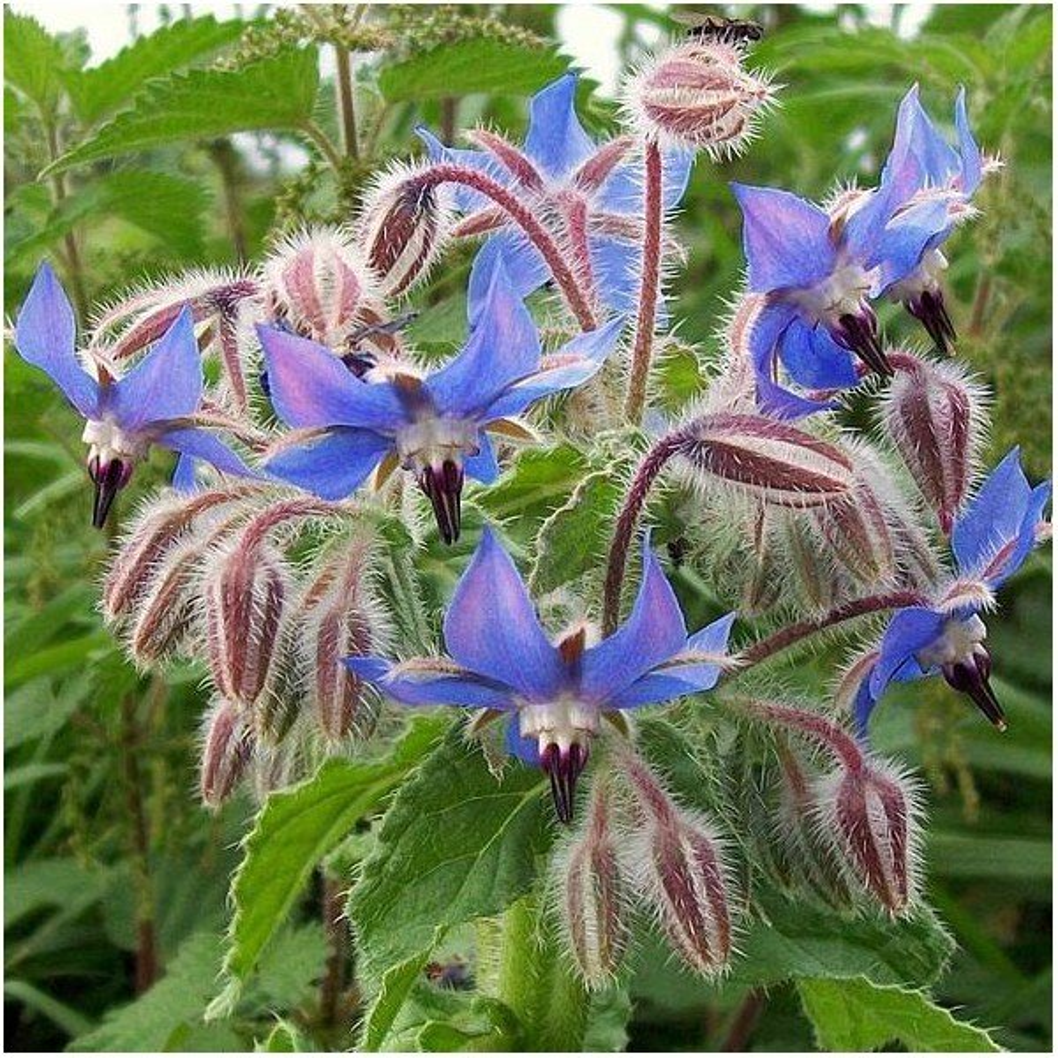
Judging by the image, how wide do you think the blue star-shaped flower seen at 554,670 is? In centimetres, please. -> 2.6 cm.
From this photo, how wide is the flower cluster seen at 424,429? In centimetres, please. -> 7.3 cm.
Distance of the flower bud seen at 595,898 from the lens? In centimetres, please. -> 18.7 cm.
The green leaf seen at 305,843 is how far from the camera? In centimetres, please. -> 19.7 cm.
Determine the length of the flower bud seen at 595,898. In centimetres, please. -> 1.5 cm.
